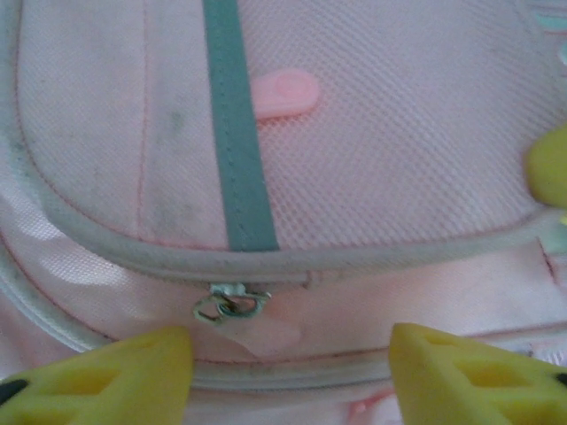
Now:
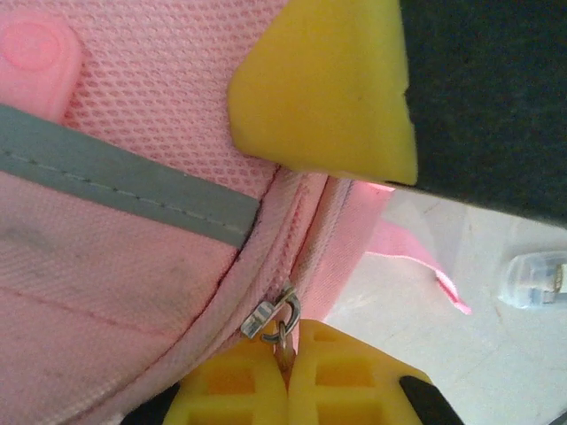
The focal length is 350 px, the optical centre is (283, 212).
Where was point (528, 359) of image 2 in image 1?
out of view
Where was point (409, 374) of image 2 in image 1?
on the gripper
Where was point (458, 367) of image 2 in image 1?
out of view
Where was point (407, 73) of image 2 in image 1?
moved
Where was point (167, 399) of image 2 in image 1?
on the gripper
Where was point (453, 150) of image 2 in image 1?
moved
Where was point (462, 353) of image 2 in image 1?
out of view
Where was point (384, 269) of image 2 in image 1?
out of view
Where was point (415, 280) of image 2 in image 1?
out of view
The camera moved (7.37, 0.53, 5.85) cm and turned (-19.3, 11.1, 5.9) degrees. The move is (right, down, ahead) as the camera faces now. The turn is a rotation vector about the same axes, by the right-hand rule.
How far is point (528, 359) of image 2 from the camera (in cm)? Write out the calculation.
In image 1: out of view, so can't triangulate
Estimated depth ~ 28.6 cm
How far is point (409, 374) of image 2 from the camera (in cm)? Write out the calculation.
In image 1: it moves with the camera, so can't triangulate
Estimated depth ~ 6.5 cm
